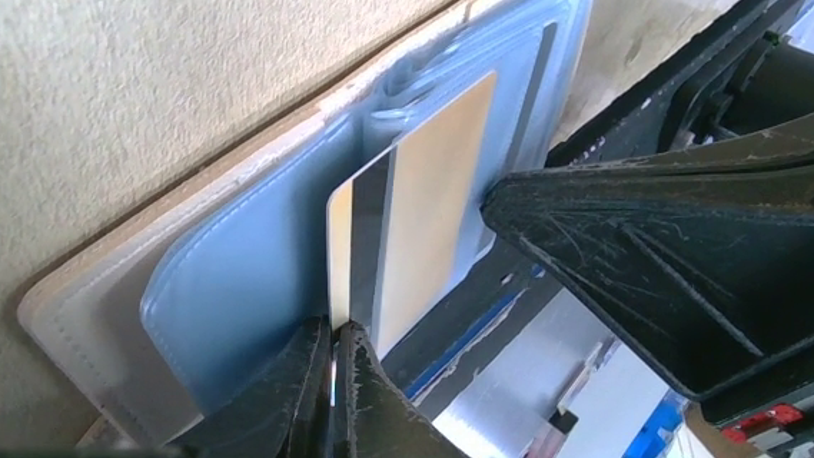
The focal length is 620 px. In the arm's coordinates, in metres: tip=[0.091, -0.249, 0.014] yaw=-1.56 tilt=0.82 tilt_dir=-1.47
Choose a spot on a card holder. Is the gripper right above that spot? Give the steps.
Card holder: pixel (225, 269)
Going straight down, the gripper lands at: (308, 311)
Error right in the picture ≈ -0.024 m
Error up in the picture ≈ 0.039 m
Picture right, in the arm's axes = (cos(yaw), sin(yaw)) = (cos(-1.56), sin(-1.56)) = (0.011, -1.000)
Picture up, in the arm's axes = (-sin(yaw), cos(yaw)) = (1.000, 0.011)
Move = error right × picture right + error up × picture up = -0.024 × (0.011, -1.000) + 0.039 × (1.000, 0.011) = (0.039, 0.024) m
Goal = tip + move = (0.091, -0.249) + (0.039, 0.024) = (0.130, -0.225) m
Distance to move = √(0.039² + 0.024²) = 0.046 m
Lined up (within 0.02 m)? 0.046 ≥ 0.02, so no
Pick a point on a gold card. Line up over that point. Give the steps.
Gold card: pixel (432, 212)
Going straight down, the gripper lands at: (308, 311)
Error right in the picture ≈ 0.036 m
Error up in the picture ≈ 0.016 m
Picture right, in the arm's axes = (cos(yaw), sin(yaw)) = (cos(-1.56), sin(-1.56)) = (0.011, -1.000)
Picture up, in the arm's axes = (-sin(yaw), cos(yaw)) = (1.000, 0.011)
Move = error right × picture right + error up × picture up = 0.036 × (0.011, -1.000) + 0.016 × (1.000, 0.011) = (0.016, -0.036) m
Goal = tip + move = (0.091, -0.249) + (0.016, -0.036) = (0.107, -0.285) m
Distance to move = √(0.016² + (-0.036)²) = 0.039 m
Lined up to begin with (within 0.02 m)? 0.039 ≥ 0.02, so no
